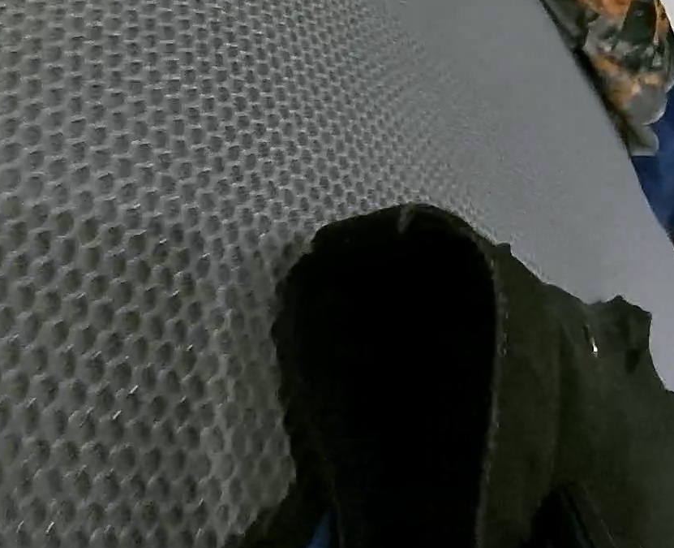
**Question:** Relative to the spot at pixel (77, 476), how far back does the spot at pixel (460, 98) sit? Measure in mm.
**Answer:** 143 millimetres behind.

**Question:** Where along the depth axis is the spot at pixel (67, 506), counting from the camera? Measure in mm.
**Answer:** I'd estimate 68 millimetres.

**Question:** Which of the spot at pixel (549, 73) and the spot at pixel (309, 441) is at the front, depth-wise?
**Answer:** The spot at pixel (309, 441), by the look of it.

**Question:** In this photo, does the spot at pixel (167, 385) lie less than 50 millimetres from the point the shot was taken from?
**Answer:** nope

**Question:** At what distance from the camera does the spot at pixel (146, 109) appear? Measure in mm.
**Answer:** Close to 99 millimetres.

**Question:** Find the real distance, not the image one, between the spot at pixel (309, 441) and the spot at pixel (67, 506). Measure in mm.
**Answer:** 56 millimetres or so.

